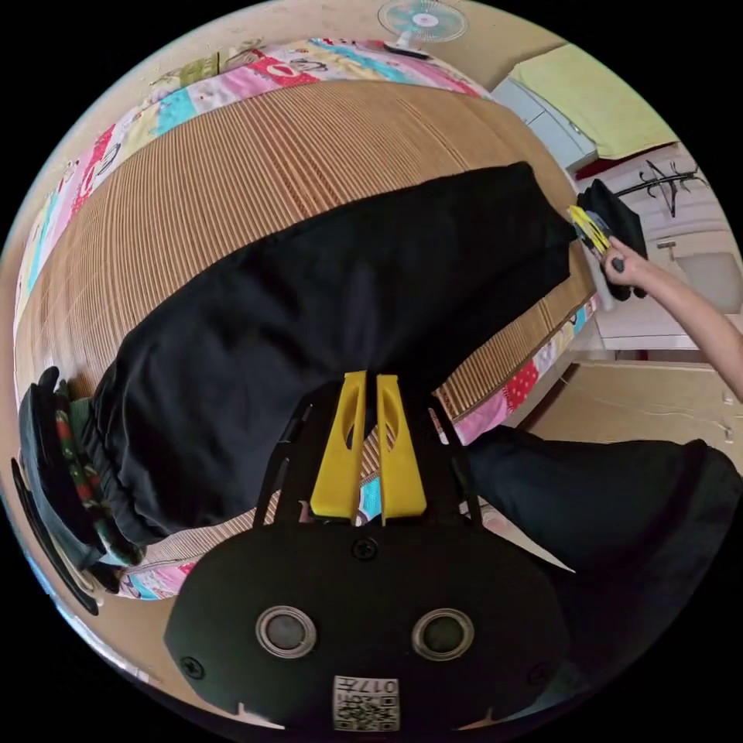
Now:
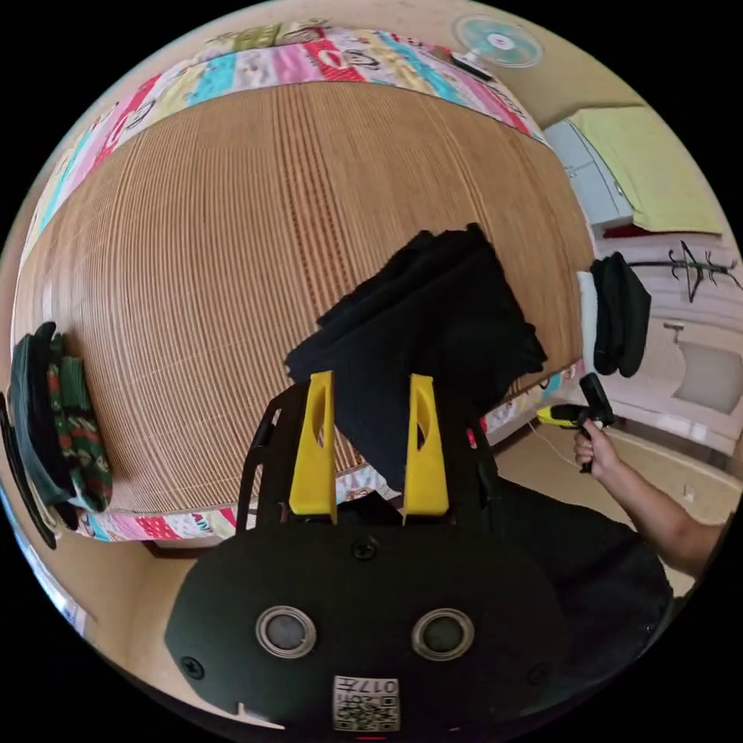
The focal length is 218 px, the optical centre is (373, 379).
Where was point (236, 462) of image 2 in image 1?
hidden
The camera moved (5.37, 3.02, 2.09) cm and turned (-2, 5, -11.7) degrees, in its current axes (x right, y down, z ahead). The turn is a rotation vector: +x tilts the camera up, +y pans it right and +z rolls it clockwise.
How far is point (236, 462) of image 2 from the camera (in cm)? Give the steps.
In image 1: hidden, so can't triangulate
Depth by eye ≈ 33.8 cm
